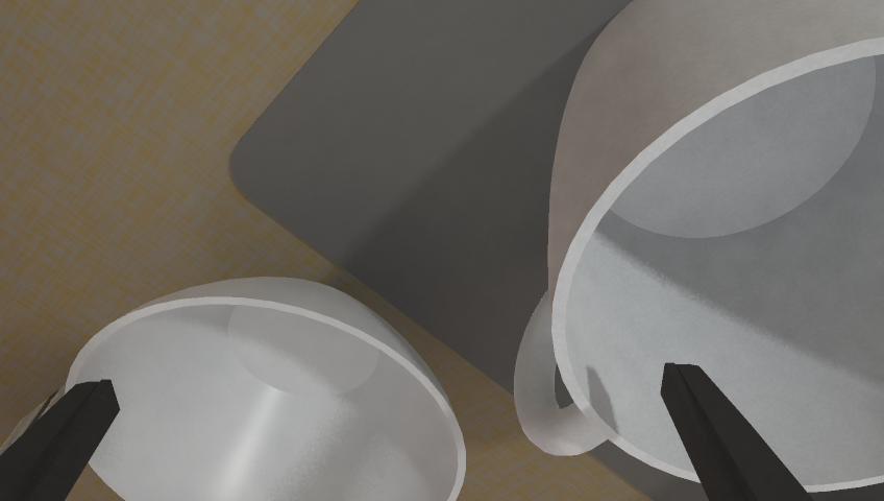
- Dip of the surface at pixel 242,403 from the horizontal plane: 51°
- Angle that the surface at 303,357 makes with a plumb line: 90°
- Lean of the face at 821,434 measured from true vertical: 2°
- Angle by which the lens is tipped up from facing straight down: 36°
